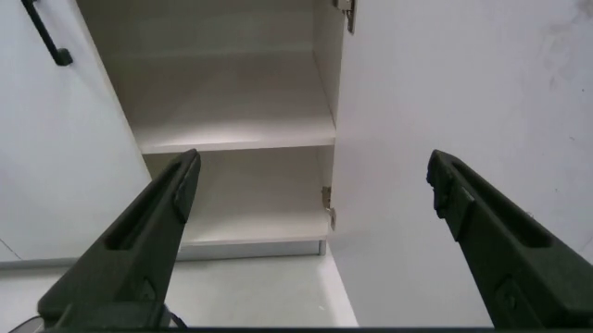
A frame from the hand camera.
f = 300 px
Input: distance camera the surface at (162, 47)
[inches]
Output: 34.4 in.
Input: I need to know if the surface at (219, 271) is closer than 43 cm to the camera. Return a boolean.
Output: False
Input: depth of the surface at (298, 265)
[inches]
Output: 31.3 in.
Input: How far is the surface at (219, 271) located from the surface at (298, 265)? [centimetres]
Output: 21.0 cm.
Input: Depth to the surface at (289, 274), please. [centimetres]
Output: 77.9 cm.
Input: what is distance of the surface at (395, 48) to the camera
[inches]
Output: 12.5 in.
